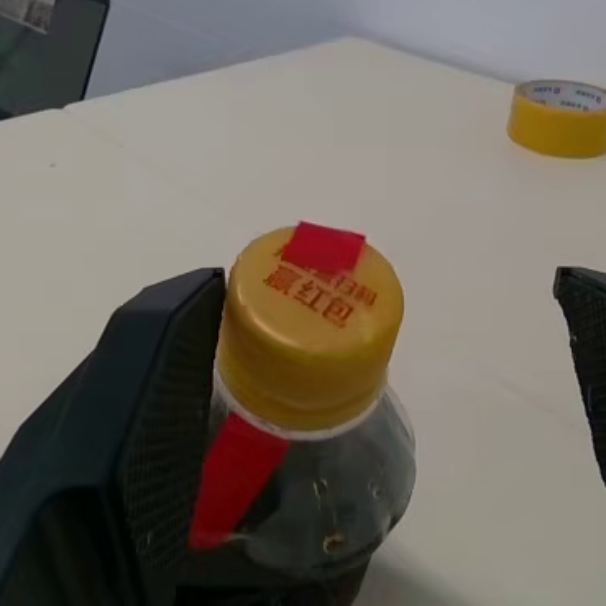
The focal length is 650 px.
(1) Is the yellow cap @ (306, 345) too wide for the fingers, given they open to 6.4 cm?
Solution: No.
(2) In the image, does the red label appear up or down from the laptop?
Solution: Down.
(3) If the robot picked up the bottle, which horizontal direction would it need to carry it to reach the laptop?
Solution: Left.
